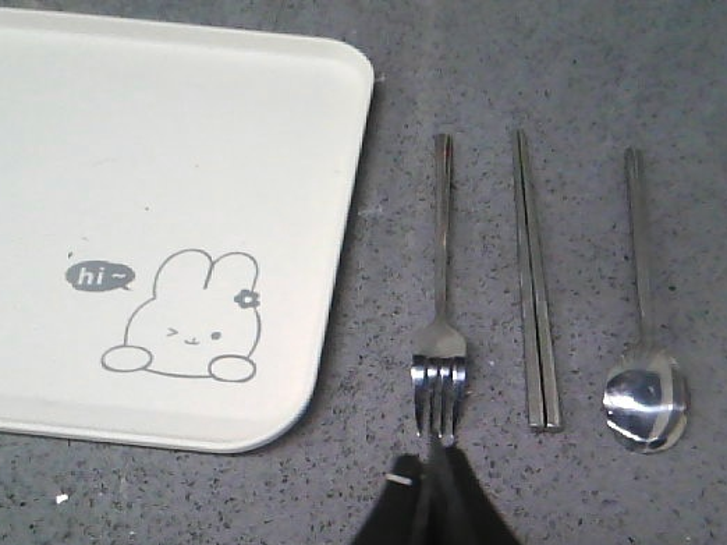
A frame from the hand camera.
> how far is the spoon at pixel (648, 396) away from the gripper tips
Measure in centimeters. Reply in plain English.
Right now, the spoon at pixel (648, 396) is 21.4 cm from the gripper tips.
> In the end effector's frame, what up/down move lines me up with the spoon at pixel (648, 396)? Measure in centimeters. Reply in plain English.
For the arm to point straight at the spoon at pixel (648, 396), its up/down shift in the tool frame is 6.9 cm down.
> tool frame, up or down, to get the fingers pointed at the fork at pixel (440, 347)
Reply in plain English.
In the gripper's frame, pointing straight at the fork at pixel (440, 347) requires the gripper to move down.
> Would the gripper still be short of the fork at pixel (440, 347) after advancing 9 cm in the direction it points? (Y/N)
Y
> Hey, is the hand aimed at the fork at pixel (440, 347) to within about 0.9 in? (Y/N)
N
